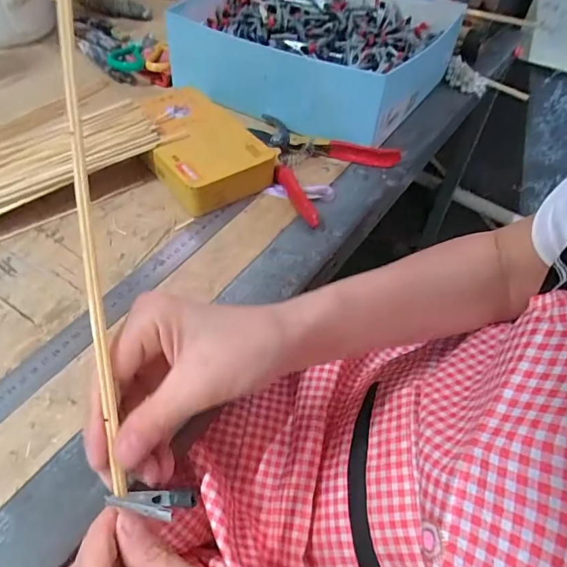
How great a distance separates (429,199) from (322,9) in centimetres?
52.6

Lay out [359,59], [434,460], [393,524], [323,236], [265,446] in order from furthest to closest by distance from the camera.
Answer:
[359,59]
[323,236]
[265,446]
[393,524]
[434,460]

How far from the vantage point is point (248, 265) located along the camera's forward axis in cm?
42.4

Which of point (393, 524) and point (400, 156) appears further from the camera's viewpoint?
point (400, 156)

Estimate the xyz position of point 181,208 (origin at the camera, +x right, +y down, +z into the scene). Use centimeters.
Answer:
(-10.4, -7.7, 46.0)

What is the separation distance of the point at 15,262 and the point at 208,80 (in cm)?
31.3

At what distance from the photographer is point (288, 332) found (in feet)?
0.85

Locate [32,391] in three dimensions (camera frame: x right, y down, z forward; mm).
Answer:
(-186, 80, 330)

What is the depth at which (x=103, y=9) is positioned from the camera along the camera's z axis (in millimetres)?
806

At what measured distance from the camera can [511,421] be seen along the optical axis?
0.771ft

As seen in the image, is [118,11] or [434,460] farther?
[118,11]

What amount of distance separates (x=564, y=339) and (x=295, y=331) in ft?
0.46

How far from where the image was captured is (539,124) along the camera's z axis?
3.097ft

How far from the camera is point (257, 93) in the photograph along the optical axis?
556mm

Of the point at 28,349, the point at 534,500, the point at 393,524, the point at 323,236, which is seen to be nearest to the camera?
the point at 534,500

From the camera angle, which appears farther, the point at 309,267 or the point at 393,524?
the point at 309,267

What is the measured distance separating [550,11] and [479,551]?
93.5 cm

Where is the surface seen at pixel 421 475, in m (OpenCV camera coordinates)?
(0.080, 0.112, 0.273)

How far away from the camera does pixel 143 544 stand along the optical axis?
205 mm

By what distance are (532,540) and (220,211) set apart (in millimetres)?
365

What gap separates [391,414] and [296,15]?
56.2 centimetres

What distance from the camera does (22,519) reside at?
275mm

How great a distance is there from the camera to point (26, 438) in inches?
12.14
